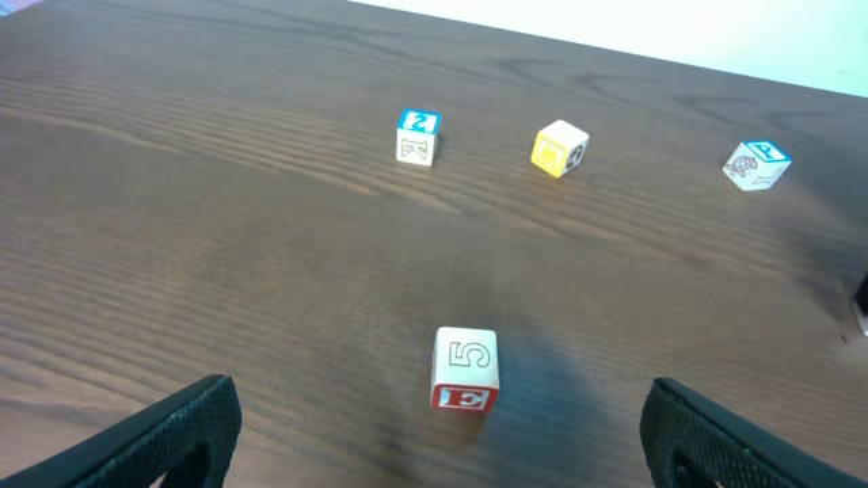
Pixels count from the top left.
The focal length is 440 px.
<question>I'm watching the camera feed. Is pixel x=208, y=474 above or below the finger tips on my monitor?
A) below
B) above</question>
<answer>A</answer>
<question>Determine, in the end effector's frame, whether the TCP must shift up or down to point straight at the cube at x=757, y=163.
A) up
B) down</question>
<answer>B</answer>
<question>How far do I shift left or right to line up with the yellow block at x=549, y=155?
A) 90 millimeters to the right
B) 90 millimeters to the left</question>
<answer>A</answer>
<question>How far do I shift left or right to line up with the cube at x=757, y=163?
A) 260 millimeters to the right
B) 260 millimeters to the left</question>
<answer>A</answer>
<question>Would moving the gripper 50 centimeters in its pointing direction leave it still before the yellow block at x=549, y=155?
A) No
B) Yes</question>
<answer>A</answer>
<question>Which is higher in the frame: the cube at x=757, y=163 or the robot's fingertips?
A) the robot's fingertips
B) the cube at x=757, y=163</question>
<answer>B</answer>
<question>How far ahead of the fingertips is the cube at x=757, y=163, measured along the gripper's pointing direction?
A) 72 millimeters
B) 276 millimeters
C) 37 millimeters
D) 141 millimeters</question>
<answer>B</answer>
